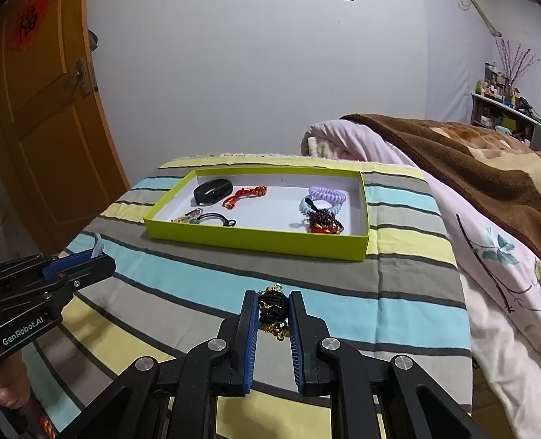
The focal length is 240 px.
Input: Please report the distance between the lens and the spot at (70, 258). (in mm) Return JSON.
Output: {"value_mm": 139}
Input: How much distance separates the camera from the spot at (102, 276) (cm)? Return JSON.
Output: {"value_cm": 14.2}
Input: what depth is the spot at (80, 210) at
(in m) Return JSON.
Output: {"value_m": 1.013}
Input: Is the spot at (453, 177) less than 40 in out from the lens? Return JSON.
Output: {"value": true}
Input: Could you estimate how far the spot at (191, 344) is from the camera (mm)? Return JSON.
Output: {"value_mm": 176}
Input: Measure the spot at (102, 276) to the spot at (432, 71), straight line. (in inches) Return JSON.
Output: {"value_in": 81.0}
